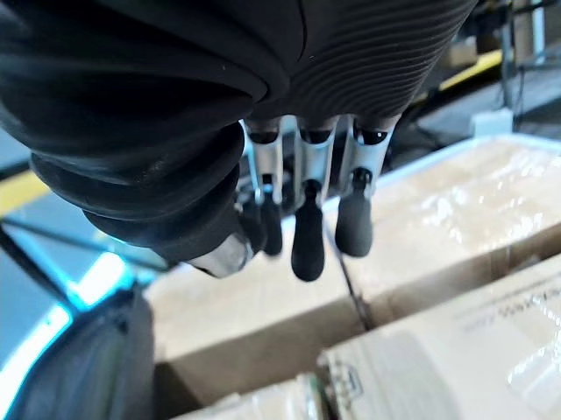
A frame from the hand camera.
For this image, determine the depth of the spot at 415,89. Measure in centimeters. Its depth is about 7.3 cm.
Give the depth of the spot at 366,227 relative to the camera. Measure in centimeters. About 12.2 cm.
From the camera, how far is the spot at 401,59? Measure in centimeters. Estimated at 6.0 cm.
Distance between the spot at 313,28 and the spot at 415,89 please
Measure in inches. It's about 1.5 in.
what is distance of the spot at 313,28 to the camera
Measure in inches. 2.0 in from the camera.
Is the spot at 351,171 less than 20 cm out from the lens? Yes
